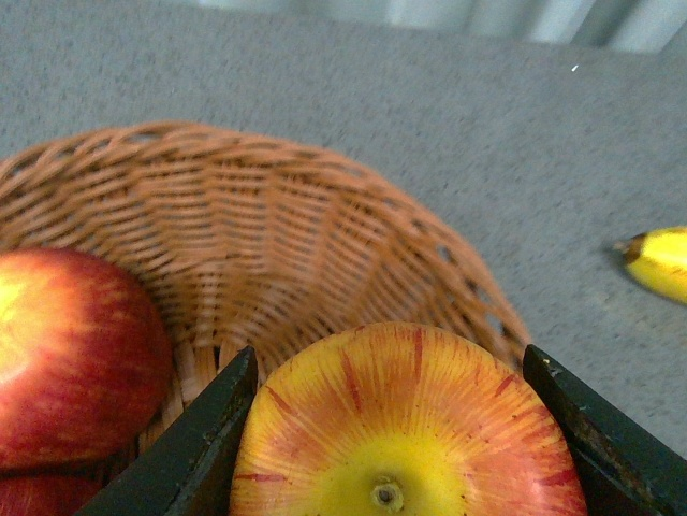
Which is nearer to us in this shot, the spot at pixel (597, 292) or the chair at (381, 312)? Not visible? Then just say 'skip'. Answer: skip
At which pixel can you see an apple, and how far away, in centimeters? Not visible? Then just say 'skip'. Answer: (408, 429), 7.1 centimetres
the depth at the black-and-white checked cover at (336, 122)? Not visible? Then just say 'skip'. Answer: skip
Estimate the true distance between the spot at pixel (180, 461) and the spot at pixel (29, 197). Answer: About 13.3 centimetres
